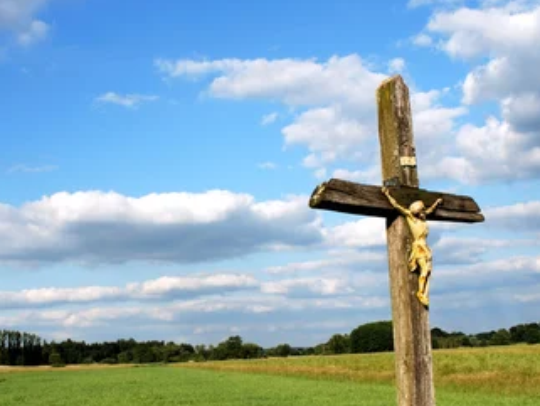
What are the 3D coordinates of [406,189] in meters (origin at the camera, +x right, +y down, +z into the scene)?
(1.14, -0.11, 5.25)

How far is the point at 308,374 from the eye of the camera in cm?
5132

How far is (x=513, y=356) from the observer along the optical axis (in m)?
41.3

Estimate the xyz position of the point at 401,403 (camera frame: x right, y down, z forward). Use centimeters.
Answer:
(101, 155, 484)

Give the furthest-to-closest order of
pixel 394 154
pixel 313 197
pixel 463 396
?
pixel 463 396 > pixel 394 154 > pixel 313 197

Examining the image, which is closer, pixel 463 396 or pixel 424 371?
pixel 424 371

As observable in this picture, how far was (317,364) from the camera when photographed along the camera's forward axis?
181 ft

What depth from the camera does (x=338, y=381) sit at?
43.8m

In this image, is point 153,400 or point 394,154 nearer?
point 394,154

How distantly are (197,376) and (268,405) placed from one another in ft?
117

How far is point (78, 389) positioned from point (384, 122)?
4106cm

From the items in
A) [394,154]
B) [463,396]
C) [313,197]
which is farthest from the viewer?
[463,396]

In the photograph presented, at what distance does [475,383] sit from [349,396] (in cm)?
743

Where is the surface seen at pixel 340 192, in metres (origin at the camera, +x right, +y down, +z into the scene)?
(0.52, -0.07, 4.66)

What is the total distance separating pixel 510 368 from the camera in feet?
108

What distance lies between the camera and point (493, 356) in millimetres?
42900

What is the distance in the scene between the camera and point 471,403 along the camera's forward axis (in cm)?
2335

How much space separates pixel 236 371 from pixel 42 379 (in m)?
20.9

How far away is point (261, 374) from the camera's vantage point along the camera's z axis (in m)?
57.9

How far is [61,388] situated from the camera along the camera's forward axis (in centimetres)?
4562

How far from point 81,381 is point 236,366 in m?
25.0

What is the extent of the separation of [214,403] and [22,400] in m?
13.4

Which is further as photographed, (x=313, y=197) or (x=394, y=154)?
(x=394, y=154)
